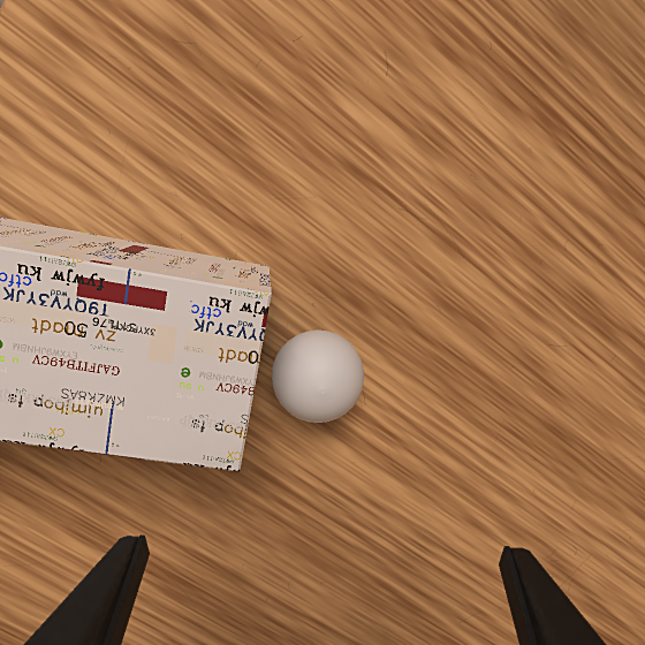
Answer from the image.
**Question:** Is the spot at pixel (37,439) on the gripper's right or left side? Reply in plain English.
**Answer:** Easy: left.

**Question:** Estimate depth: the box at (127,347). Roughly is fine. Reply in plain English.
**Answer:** 17 centimetres, roughly.

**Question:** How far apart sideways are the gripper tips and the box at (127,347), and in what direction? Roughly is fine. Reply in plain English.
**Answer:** Roughly 6 centimetres left.

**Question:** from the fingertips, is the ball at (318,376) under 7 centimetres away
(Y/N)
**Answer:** N.

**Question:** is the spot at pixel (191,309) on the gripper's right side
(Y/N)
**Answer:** N.

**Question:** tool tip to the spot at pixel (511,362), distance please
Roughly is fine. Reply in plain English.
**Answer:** 18 centimetres.

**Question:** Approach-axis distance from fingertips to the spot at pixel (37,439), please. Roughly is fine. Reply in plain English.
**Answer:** 5 centimetres forward.

